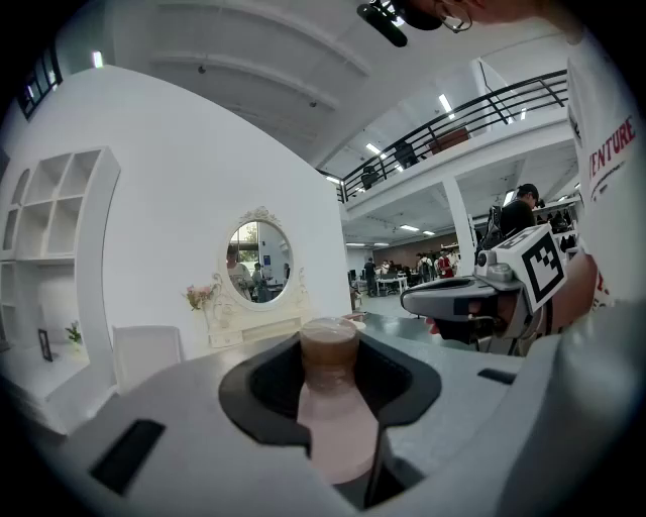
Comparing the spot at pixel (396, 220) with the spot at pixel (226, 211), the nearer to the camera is the spot at pixel (226, 211).
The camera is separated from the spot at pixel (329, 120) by 11.8 ft.
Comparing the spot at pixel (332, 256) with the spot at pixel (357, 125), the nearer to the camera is the spot at pixel (332, 256).
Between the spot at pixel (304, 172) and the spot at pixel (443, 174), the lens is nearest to the spot at pixel (304, 172).
